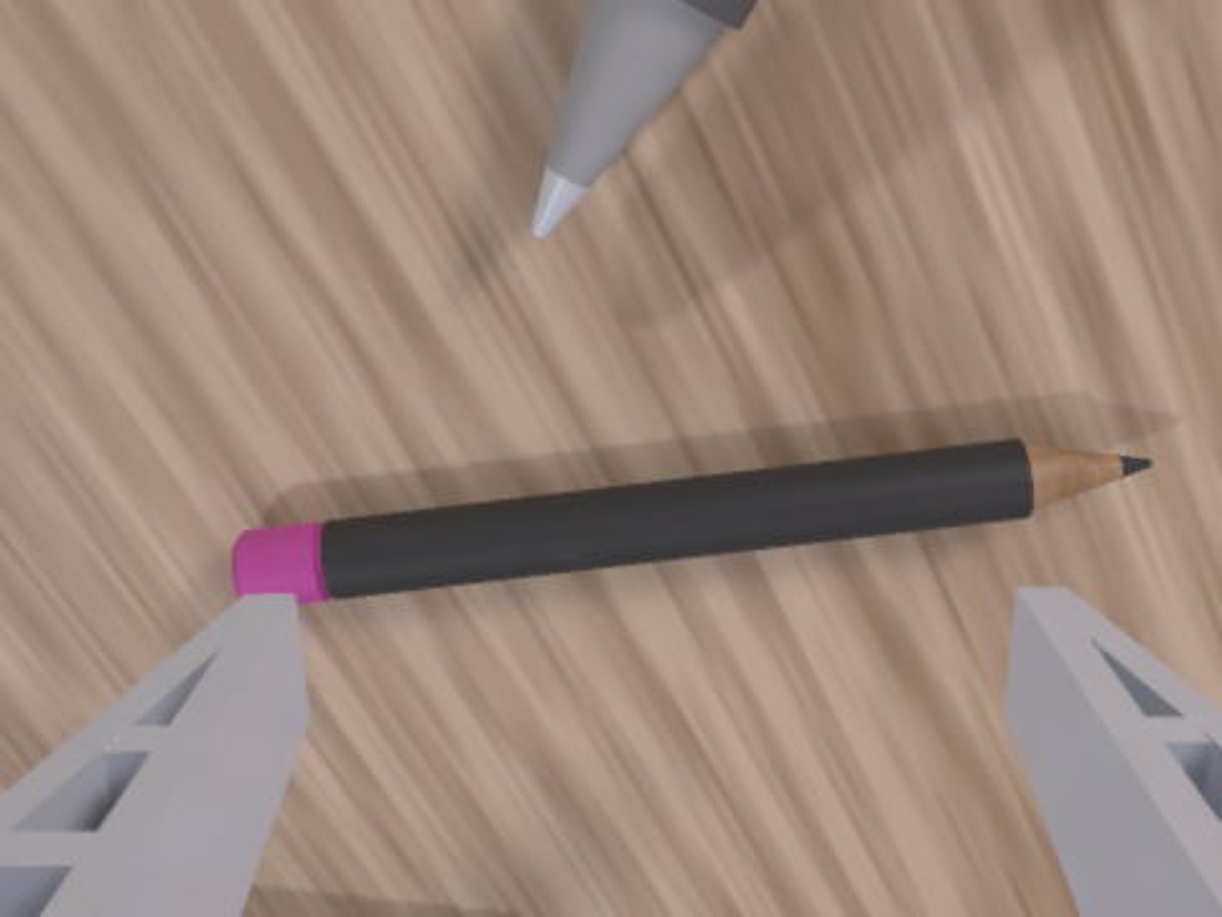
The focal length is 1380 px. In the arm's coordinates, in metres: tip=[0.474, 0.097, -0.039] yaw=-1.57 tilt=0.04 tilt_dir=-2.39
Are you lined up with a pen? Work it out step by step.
Pen: pixel (668, 520)
Going straight down, the gripper lands at: (647, 510)
Error right in the image ≈ 0.002 m
Error up in the image ≈ -0.001 m
Image right, in the arm's axes = (cos(yaw), sin(yaw)) = (cos(-1.57), sin(-1.57)) = (0.001, -1.000)
Image up, in the arm's axes = (-sin(yaw), cos(yaw)) = (1.000, 0.001)
Move = error right · image right + error up · image up = 0.002 · (0.001, -1.000) + (-0.001) · (1.000, 0.001) = (-0.001, -0.002) m
New position = tip + move = (0.474, 0.097) + (-0.001, -0.002) = (0.473, 0.095) m
Distance to move = √((-0.001)² + (-0.002)²) = 0.002 m
Lined up (within 0.02 m)? 0.002 < 0.02, so yes
